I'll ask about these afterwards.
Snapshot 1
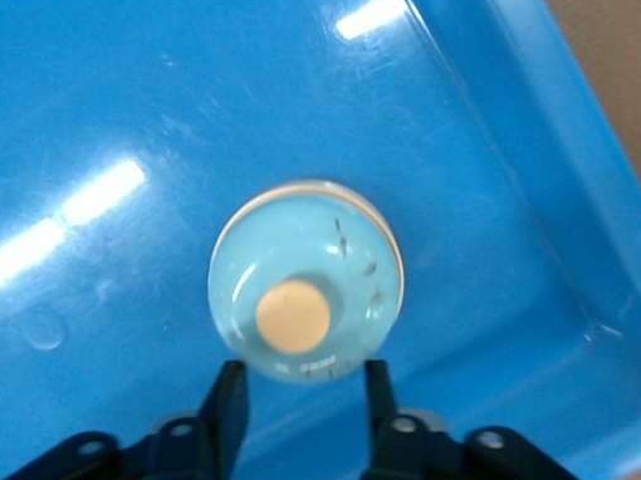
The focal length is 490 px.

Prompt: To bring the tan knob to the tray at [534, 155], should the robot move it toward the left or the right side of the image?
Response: right

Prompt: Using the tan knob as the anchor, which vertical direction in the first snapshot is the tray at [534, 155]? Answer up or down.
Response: up

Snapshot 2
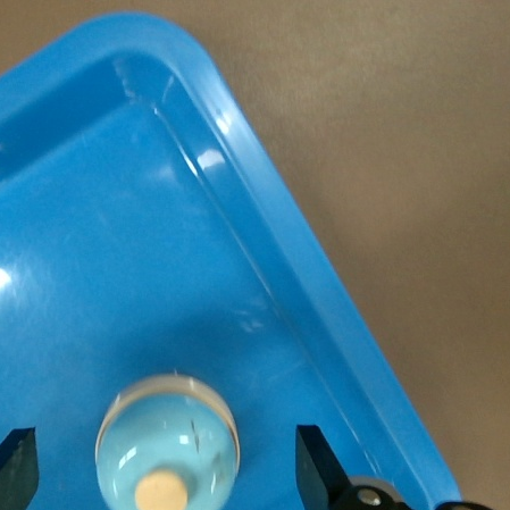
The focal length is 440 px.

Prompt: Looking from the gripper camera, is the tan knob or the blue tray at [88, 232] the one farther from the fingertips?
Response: the blue tray

